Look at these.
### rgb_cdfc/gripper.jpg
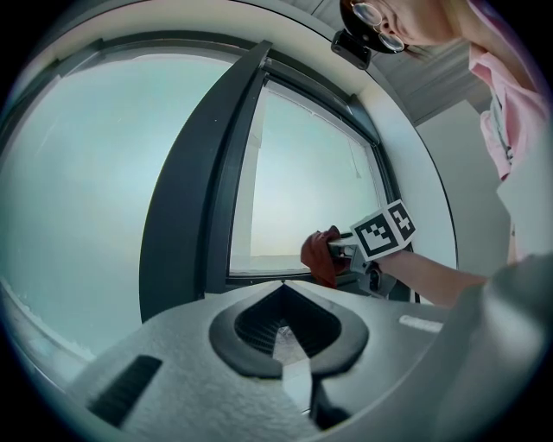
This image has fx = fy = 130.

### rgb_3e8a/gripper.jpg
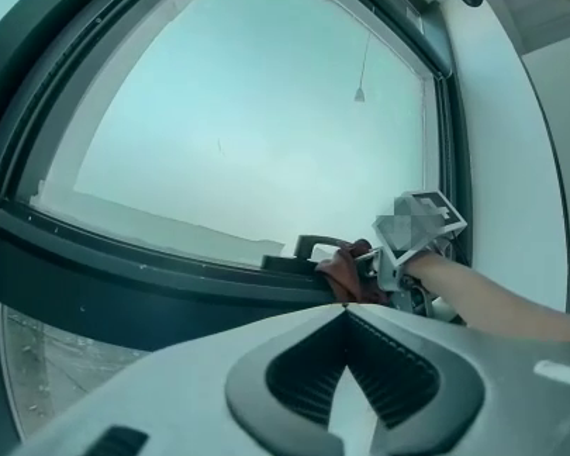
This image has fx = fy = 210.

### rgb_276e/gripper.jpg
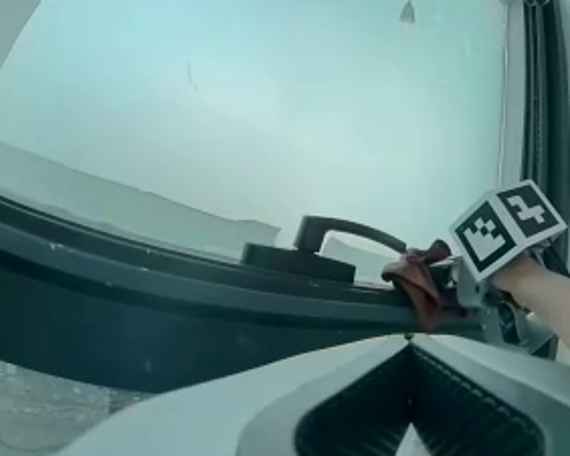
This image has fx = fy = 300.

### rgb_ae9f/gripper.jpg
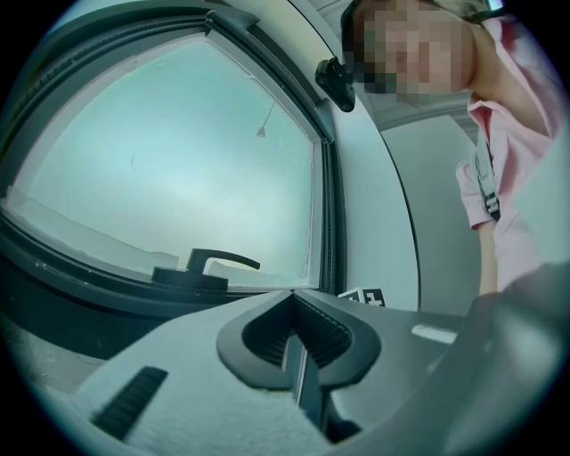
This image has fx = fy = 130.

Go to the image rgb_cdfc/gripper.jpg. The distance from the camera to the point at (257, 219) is 316 mm.
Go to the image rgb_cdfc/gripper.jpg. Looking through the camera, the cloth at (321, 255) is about 255 mm away.
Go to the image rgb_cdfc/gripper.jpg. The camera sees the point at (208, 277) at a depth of 171 mm.
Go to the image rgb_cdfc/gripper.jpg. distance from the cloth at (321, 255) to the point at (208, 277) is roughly 208 mm
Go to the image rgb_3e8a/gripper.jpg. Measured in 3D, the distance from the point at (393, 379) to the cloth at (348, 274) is 228 mm.
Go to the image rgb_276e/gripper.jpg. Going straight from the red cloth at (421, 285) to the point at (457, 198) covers 207 mm.
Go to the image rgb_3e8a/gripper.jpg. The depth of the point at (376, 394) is 84 mm.
